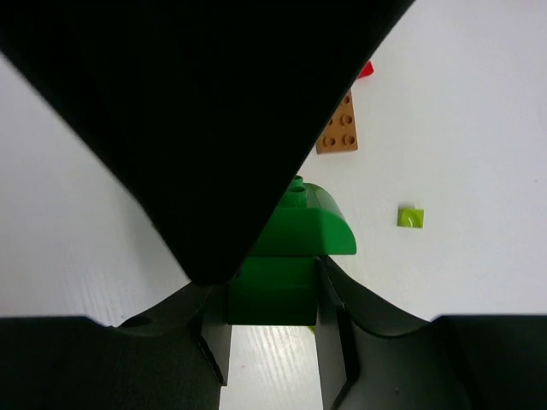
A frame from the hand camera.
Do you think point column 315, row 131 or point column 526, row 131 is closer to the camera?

Point column 315, row 131.

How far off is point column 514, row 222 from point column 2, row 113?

~42.1 centimetres.

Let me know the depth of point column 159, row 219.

~7.6 centimetres.

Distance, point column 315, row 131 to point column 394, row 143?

~24.6 centimetres.

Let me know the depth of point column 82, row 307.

~23.9 centimetres.

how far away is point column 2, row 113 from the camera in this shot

~23.1 centimetres.

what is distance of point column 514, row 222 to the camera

~30.4 centimetres.

